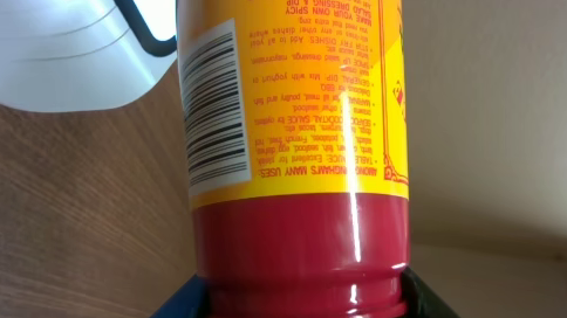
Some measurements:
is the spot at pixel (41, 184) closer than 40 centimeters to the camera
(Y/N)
Y

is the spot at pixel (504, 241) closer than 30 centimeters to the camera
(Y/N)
N

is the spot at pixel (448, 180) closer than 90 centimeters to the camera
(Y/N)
Y

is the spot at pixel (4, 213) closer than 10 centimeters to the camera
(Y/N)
N

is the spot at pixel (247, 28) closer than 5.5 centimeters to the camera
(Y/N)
N

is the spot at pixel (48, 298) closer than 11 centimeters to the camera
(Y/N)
N

